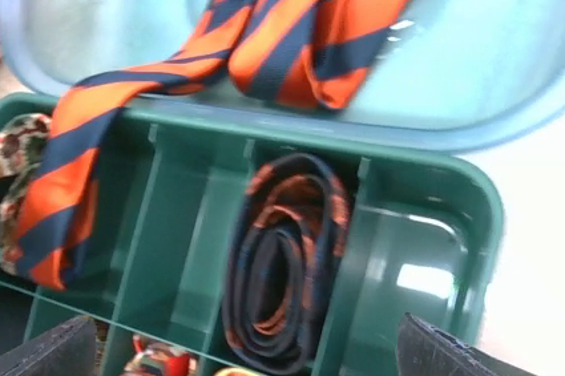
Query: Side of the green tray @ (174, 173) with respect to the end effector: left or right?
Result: Left
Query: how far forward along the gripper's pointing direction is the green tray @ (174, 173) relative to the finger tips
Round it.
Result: 16 centimeters
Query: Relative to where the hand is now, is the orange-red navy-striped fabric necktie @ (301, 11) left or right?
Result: Right
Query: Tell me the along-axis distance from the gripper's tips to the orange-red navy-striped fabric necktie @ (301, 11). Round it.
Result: 22 centimeters
